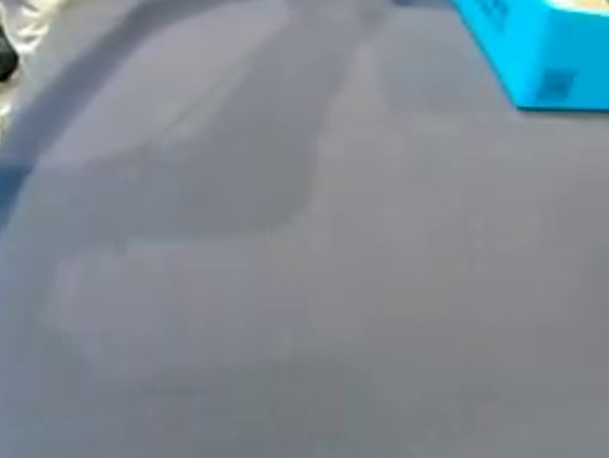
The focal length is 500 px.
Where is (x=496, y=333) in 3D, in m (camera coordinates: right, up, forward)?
(0.151, -0.079, 0.365)

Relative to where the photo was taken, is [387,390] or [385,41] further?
[385,41]

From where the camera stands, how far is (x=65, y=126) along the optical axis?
57.0 centimetres

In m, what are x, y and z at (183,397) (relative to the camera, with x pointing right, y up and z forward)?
(-0.095, -0.124, 0.358)

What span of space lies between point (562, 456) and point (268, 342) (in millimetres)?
242

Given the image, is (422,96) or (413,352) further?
(422,96)

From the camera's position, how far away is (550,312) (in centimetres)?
37.2

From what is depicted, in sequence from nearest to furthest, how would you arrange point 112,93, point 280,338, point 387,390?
point 387,390 < point 280,338 < point 112,93

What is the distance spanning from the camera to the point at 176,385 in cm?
36.5

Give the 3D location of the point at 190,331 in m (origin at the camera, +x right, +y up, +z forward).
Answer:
(-0.093, -0.079, 0.391)

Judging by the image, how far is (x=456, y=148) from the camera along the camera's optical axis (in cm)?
48.5

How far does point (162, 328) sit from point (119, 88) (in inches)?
14.00

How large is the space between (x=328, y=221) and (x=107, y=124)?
0.308 metres

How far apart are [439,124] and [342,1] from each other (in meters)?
0.297

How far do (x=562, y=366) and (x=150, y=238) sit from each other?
1.229ft

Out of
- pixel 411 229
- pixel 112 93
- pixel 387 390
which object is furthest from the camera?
pixel 112 93

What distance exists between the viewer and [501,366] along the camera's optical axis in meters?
0.349

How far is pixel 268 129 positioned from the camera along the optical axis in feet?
1.702

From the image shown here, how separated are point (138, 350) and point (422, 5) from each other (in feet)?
1.917

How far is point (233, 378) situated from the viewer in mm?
364

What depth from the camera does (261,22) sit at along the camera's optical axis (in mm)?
656

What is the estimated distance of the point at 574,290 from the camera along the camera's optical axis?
0.381 m

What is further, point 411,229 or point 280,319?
point 411,229
